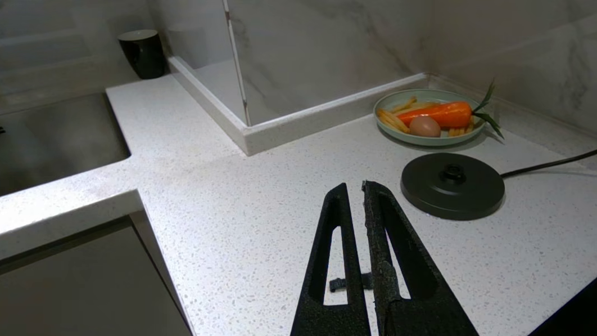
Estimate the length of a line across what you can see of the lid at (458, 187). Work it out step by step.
Physical size ~ 13.7 cm
Edges: (401, 180), (504, 193)
Size in pixels = sqrt((504 - 401)**2 + (193 - 180)**2) = 104 px
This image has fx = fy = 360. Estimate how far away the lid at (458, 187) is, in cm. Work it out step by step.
Distance from the camera = focal length * physical size / size in pixels = 360 * 13.7 / 104 = 47.4 cm
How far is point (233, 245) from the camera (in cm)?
44.8
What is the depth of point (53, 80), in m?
0.894
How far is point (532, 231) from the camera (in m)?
0.444
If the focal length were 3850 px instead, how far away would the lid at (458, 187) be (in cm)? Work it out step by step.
Distance from the camera = focal length * physical size / size in pixels = 3850 * 13.7 / 104 = 507.2 cm
